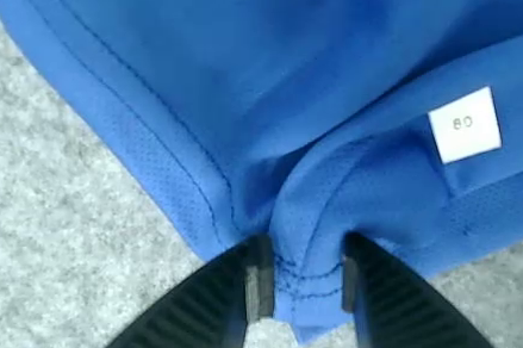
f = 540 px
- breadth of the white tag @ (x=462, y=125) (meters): 0.015
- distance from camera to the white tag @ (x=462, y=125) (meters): 0.128
